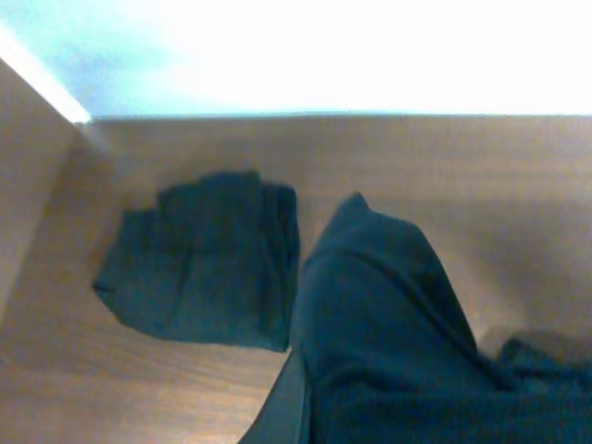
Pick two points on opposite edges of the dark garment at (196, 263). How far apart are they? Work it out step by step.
True span ≈ 20.4 cm
Endpoints: (188, 341), (206, 178)
Apparent span = √((206 - 188)² + (341 - 178)²) = 164 px
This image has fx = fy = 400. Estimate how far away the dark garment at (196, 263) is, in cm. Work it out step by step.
Depth = focal length · true span / apparent span = 400 · 20.4 / 164 = 49.8 cm
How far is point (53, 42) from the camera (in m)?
0.562
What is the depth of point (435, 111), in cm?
61.3
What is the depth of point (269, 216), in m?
0.523
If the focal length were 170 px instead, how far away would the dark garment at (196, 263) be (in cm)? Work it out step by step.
Depth = focal length · true span / apparent span = 170 · 20.4 / 164 = 21.1 cm
